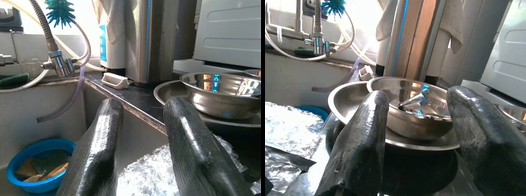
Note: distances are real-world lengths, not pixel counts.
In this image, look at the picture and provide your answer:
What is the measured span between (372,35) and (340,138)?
1.829ft

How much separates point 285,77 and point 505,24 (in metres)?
0.707

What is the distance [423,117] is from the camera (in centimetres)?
16.8

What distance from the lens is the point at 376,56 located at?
1.916ft

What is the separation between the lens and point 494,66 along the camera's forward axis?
468 mm

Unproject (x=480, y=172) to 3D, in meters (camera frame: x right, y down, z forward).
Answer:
(0.033, 0.029, 0.062)

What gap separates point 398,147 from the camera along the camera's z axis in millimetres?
149

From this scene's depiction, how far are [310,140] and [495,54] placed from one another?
52.0 centimetres

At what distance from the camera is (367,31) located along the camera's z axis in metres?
0.563

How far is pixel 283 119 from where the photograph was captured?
0.513 feet

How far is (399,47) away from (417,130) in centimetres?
25.0

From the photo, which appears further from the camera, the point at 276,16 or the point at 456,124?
the point at 276,16

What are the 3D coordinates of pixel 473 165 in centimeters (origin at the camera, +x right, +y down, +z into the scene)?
(3.2, 2.8, 6.6)

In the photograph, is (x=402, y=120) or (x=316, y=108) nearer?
(x=402, y=120)

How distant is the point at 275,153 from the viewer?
0.420 feet

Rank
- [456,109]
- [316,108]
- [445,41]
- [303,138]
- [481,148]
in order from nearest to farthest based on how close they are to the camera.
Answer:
[481,148]
[456,109]
[303,138]
[445,41]
[316,108]

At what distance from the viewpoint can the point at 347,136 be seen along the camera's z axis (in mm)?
60

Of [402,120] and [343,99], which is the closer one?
[402,120]

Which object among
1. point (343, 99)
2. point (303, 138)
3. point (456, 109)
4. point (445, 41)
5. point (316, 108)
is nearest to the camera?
point (456, 109)

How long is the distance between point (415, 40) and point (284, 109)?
0.962 feet

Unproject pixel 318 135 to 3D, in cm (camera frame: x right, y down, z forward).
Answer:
(-7.8, 4.1, 16.8)

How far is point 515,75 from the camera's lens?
0.400 metres

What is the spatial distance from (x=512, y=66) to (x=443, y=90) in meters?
0.291
